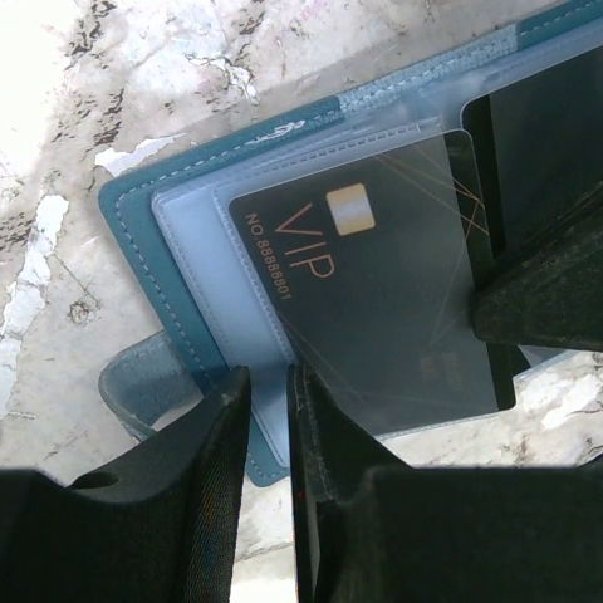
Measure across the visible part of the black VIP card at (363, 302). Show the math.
Physical span ≈ 5.6 cm
Edges: (284, 326), (492, 266)
Span in pixels = √((492 − 284)² + (326 − 266)²) = 216 px
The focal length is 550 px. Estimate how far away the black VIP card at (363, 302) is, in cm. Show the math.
Depth = focal length × physical span / span in pixels = 550 × 5.6 / 216 = 14.3 cm
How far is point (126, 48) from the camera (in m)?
0.117
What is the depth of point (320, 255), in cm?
13.6
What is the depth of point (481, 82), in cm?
13.4
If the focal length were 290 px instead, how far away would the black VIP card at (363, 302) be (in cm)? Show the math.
Depth = focal length × physical span / span in pixels = 290 × 5.6 / 216 = 7.5 cm
